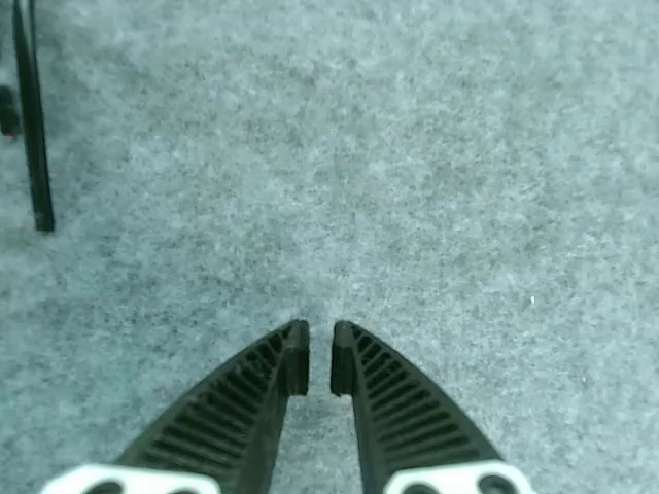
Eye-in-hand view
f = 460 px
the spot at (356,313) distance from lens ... 13.5 cm.
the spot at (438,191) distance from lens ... 14.1 cm.
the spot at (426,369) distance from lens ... 13.5 cm.
